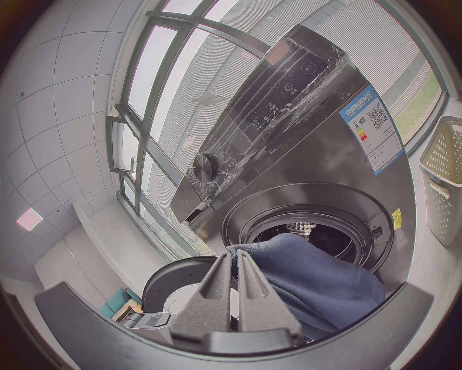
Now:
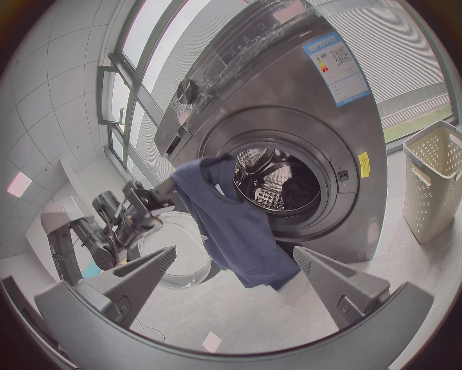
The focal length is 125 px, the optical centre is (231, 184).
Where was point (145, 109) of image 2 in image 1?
[154, 159]
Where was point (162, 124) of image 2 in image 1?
[179, 194]
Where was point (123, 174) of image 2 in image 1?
[136, 220]
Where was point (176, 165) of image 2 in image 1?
[199, 233]
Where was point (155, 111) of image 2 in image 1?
[163, 159]
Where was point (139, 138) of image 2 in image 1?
[149, 185]
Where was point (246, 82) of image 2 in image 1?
[275, 160]
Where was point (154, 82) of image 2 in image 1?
[160, 131]
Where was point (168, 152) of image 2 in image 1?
[188, 220]
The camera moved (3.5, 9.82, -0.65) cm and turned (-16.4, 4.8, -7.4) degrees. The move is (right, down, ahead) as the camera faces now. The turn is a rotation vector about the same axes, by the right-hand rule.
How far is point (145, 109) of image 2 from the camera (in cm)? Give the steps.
Match in image 1: (154, 159)
Lens distortion: too large to triangulate
Estimated depth ≈ 117.8 cm
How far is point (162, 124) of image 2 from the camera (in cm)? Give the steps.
Match in image 1: (179, 194)
Lens distortion: too large to triangulate
Estimated depth ≈ 34.8 cm
